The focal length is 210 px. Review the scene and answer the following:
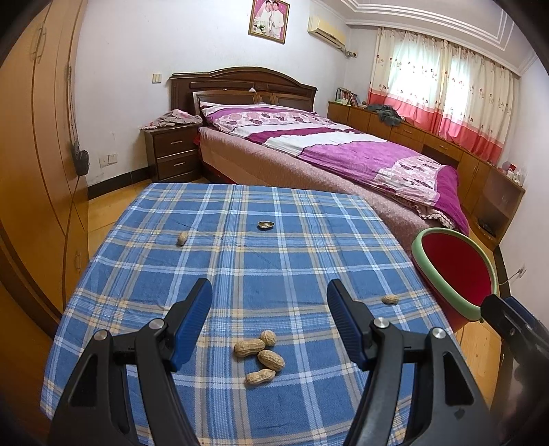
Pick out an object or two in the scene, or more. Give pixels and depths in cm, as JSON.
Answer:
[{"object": "table", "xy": [143, 273], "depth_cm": 25.5}, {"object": "bucket", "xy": [445, 284], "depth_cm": 24.9}, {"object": "open shell", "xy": [267, 224], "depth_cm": 38.1}, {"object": "lone peanut", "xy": [388, 299], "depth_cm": 25.6}]

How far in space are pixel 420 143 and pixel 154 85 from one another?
3256 millimetres

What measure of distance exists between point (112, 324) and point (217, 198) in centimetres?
32.7

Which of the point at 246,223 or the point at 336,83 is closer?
the point at 246,223

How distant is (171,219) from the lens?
14.43 inches

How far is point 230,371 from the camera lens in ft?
0.57

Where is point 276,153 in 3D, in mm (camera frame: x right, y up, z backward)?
(22, 406, -1125)

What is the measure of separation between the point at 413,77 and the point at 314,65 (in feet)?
5.25

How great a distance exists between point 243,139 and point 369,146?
96.6 cm

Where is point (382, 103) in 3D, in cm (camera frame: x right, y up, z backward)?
(177.8, 200.3, -264.3)

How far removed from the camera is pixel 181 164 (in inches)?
63.16

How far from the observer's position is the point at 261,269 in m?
0.29

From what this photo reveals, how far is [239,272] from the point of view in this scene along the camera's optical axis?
0.935ft

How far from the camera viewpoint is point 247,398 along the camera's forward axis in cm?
15.1

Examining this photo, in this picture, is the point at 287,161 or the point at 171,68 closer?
the point at 287,161

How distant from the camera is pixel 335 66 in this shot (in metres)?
2.68

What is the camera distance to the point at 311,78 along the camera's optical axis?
2.54 m

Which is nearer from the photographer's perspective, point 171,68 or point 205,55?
point 171,68
